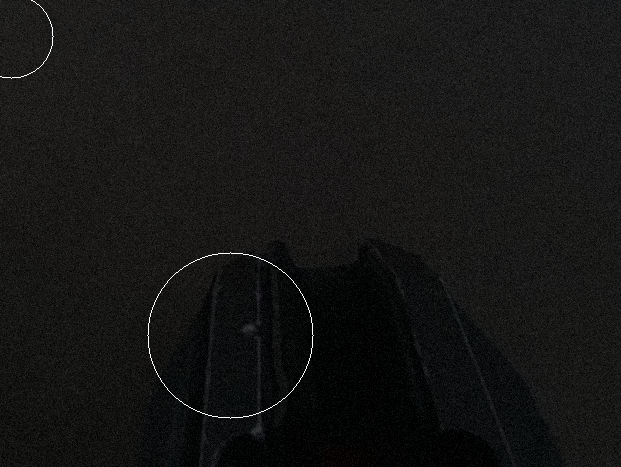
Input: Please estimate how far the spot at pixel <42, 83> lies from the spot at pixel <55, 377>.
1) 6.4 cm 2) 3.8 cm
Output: 1
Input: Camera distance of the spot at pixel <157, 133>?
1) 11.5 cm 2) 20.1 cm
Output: 1
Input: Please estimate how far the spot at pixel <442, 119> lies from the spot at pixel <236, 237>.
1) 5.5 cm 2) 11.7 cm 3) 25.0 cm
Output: 1
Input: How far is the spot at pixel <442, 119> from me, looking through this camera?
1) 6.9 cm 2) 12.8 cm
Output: 2
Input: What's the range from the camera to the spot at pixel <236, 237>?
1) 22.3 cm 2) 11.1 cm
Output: 2
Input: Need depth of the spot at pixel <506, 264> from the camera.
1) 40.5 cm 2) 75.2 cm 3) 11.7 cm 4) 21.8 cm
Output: 3
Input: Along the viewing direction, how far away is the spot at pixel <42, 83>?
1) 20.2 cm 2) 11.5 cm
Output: 2
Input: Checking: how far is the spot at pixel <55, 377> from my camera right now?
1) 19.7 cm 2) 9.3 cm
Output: 2
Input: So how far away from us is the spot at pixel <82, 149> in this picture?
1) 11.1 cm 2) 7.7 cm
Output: 1
